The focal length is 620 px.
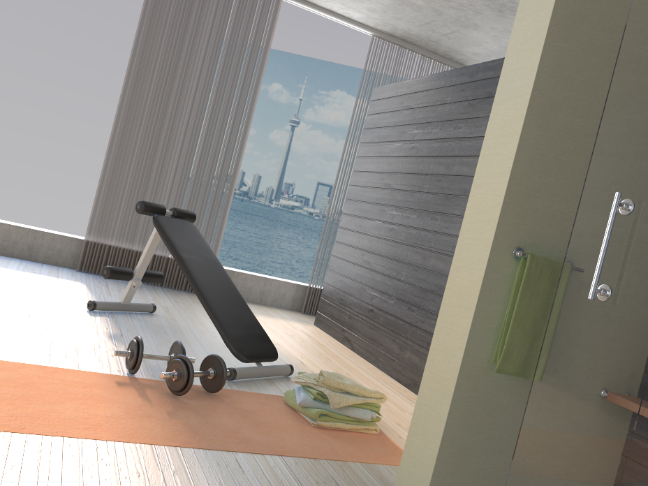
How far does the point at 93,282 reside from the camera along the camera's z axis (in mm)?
4816

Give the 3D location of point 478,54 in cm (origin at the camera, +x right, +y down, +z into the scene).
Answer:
(144, -176, 573)

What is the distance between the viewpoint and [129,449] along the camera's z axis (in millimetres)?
2071

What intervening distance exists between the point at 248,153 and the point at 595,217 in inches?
1353

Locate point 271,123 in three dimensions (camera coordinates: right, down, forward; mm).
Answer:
(-2965, -6786, 35198)

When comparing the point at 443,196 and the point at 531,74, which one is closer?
the point at 531,74

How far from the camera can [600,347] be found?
5.45 feet

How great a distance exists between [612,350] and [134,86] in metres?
4.47

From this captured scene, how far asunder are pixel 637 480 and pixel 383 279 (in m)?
3.06

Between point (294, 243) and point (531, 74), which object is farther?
point (294, 243)

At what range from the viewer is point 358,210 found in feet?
16.9

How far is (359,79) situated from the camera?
34588mm

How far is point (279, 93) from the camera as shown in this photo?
35142mm

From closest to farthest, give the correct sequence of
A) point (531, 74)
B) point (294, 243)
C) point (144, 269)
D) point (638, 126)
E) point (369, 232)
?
1. point (638, 126)
2. point (531, 74)
3. point (144, 269)
4. point (369, 232)
5. point (294, 243)

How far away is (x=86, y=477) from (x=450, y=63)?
532 centimetres

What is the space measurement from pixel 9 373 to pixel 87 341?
72 cm

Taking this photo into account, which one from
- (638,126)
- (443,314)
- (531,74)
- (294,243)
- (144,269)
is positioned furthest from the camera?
(294,243)

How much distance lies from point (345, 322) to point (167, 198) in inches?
73.0

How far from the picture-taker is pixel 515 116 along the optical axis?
7.04ft

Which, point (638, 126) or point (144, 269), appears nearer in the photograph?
point (638, 126)

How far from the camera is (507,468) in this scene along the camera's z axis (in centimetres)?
227

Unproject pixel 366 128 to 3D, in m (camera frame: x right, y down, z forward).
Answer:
(0.37, -0.99, 5.35)

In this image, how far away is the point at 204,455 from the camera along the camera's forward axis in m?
2.17
